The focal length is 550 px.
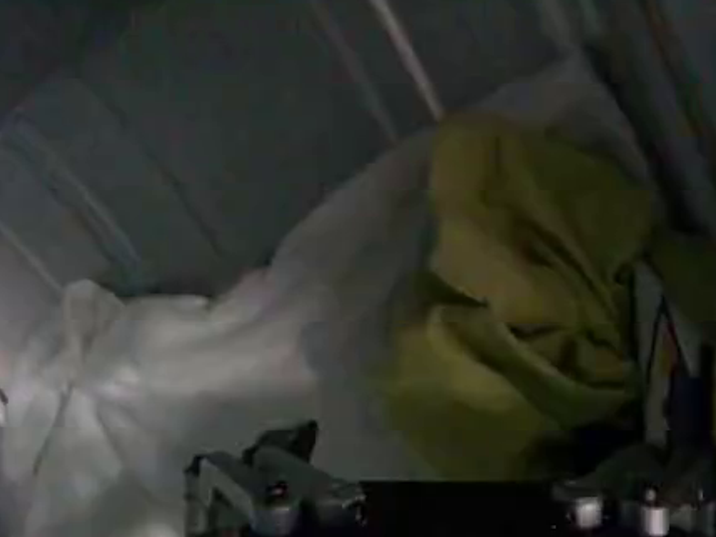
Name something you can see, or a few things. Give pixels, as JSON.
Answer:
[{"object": "ribbed drum wall", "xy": [174, 119]}]

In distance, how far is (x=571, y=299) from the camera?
170 mm

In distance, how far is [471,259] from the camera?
0.177 meters

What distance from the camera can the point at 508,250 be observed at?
176 mm

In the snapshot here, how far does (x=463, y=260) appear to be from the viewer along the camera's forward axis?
17.7cm

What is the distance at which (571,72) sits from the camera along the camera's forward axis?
0.196m
